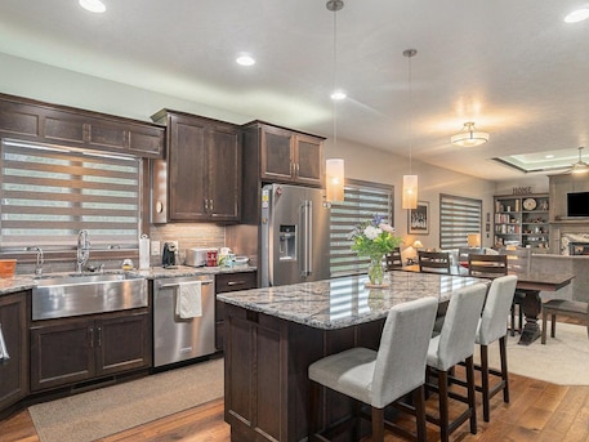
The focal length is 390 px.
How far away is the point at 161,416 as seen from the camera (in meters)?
2.76

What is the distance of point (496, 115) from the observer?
4.89 metres

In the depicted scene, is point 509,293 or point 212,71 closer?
point 509,293

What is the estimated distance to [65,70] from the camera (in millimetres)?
3684

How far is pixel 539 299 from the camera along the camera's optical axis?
427 centimetres

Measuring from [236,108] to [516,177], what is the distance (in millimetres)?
8674

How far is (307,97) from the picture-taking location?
14.4ft

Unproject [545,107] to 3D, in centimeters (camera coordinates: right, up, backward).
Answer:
(299, 135, -456)

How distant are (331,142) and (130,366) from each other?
4.22 metres

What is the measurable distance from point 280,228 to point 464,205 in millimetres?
6862

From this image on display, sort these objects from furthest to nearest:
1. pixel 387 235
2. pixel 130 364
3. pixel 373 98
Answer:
pixel 373 98 → pixel 130 364 → pixel 387 235

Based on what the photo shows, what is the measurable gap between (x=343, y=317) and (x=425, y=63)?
2.63m

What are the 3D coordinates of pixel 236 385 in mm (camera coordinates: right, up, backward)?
(-340, -979, -2340)

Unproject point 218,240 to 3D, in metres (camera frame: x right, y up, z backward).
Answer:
(-0.89, -0.23, -4.67)

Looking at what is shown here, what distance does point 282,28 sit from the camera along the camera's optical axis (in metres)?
2.92

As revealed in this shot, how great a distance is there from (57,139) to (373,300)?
297cm

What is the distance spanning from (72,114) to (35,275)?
1.42m

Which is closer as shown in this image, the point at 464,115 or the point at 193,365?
the point at 193,365

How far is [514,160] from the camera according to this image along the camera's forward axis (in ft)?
29.0

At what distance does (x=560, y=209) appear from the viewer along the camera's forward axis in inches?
373

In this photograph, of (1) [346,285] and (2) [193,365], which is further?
(2) [193,365]

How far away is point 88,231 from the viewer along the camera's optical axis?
378 cm

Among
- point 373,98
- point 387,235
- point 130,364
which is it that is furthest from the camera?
point 373,98
